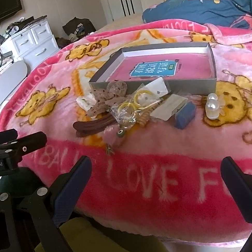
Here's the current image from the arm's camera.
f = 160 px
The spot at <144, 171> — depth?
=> 227 mm
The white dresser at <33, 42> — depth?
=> 1240 mm
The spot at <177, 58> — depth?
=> 430 mm
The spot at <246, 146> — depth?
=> 187 mm
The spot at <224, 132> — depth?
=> 217 mm
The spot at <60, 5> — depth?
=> 1771 mm
